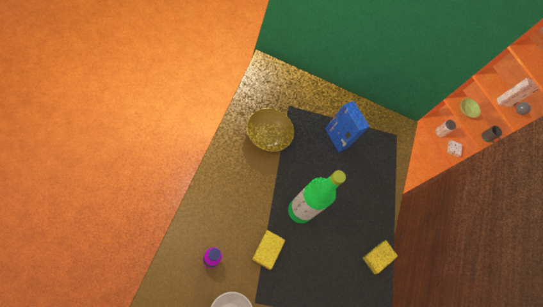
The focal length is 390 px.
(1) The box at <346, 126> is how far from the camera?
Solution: roughly 1164 millimetres
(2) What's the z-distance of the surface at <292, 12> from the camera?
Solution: roughly 1184 millimetres
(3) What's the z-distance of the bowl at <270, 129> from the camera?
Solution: roughly 1227 millimetres
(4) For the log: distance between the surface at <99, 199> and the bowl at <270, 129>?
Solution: roughly 1065 millimetres
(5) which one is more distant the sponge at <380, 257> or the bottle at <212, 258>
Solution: the sponge
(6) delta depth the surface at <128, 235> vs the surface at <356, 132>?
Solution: roughly 680 millimetres
